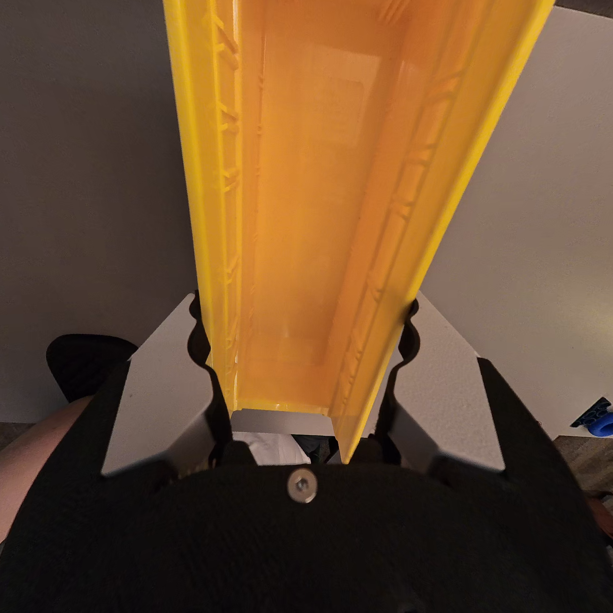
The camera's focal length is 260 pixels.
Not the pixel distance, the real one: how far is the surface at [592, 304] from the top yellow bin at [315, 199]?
41.1 cm
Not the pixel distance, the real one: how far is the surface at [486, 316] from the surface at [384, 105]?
30.3 cm
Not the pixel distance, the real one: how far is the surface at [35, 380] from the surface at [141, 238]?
30.7 cm
